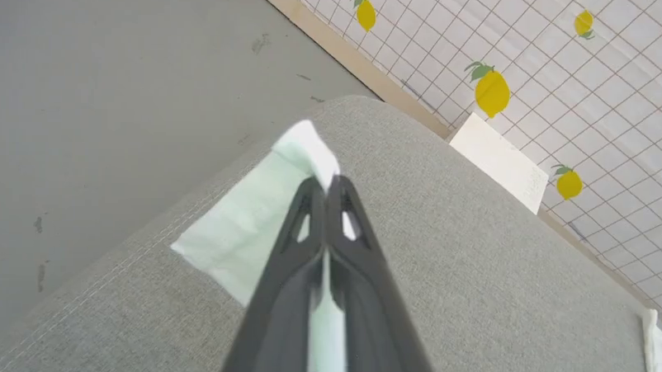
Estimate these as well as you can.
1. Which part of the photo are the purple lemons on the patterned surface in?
The lemons are yellow, not purple, and they are in the upper right part of the photo.
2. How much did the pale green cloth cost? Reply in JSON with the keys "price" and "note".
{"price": null, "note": "The photo doesn't show what the cloth cost, so I can't tell."}
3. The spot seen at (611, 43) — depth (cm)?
73.7 cm
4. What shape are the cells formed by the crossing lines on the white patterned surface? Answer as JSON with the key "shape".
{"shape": "square"}
